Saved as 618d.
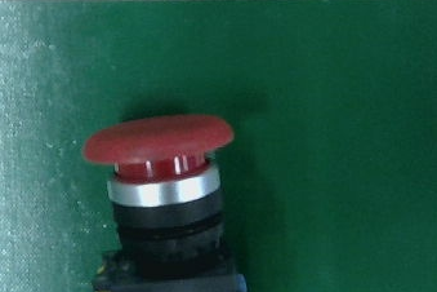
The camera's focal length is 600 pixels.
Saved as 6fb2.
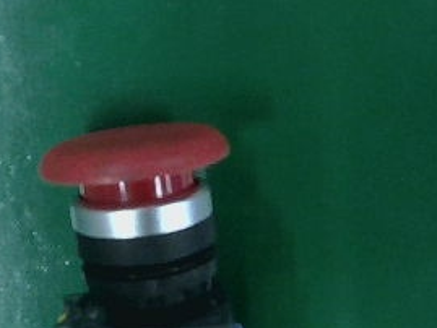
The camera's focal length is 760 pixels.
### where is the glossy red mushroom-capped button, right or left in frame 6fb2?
left

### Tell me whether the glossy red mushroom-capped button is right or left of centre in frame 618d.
left

